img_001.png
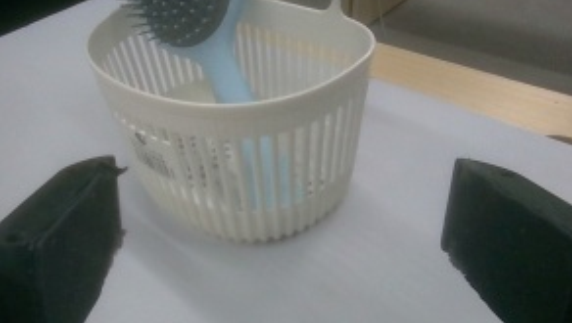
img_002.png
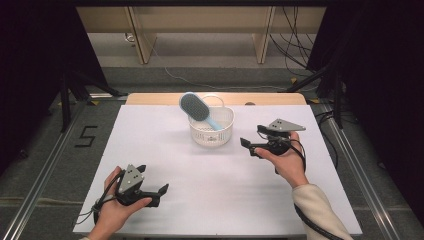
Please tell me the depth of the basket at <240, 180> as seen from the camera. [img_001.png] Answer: 20.9 cm.
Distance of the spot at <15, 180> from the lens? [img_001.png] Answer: 29.4 cm.
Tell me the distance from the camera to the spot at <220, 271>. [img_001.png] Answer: 23.6 cm.
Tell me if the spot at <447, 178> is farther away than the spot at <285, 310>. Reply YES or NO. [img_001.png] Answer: YES.
